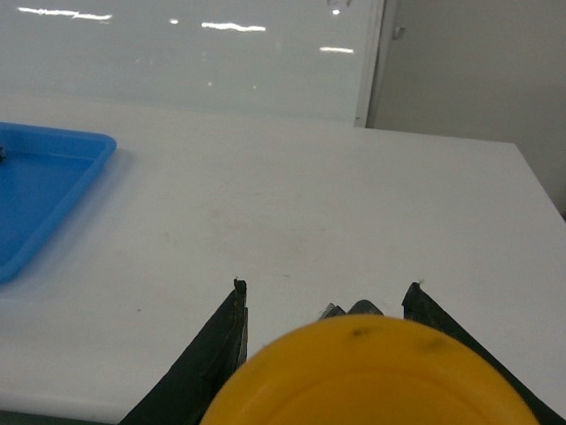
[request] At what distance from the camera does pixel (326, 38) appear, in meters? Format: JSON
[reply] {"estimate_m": 0.655}
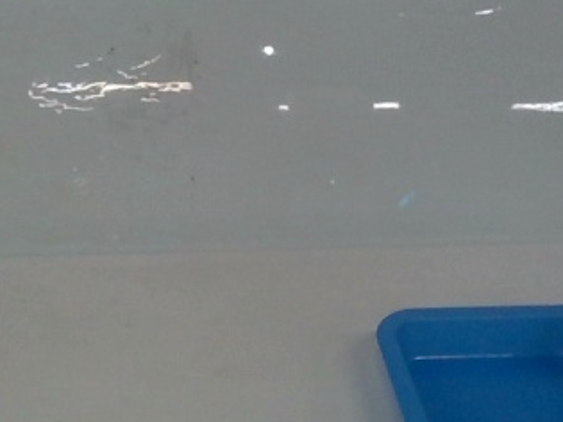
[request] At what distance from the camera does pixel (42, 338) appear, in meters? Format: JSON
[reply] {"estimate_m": 0.550}
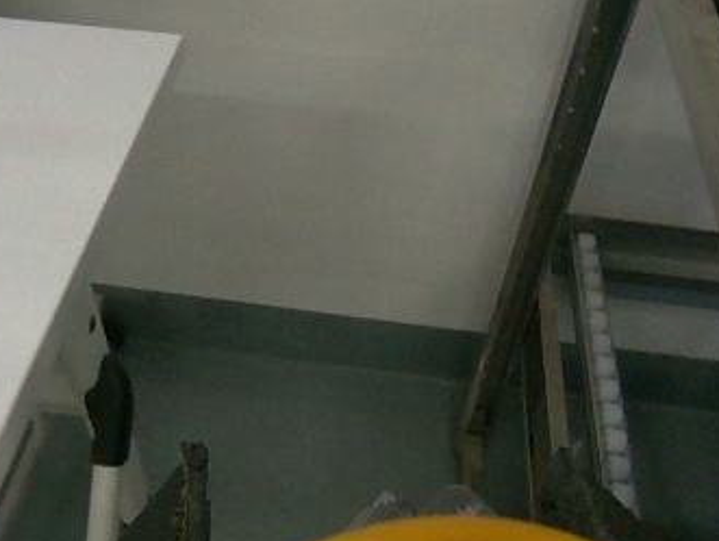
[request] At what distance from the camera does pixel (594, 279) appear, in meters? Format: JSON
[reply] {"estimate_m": 1.212}
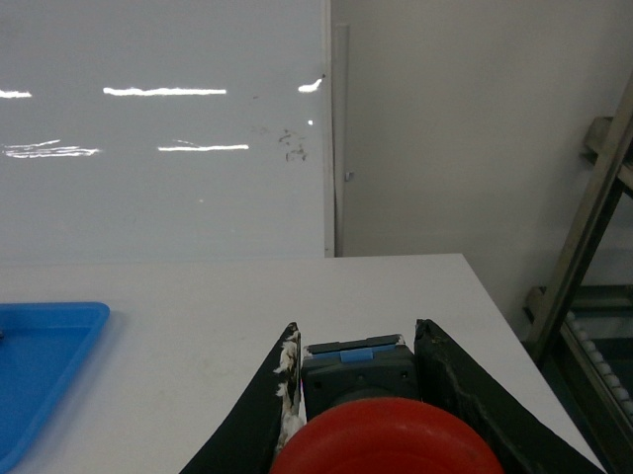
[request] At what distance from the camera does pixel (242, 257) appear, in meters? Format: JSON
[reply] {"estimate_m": 0.774}
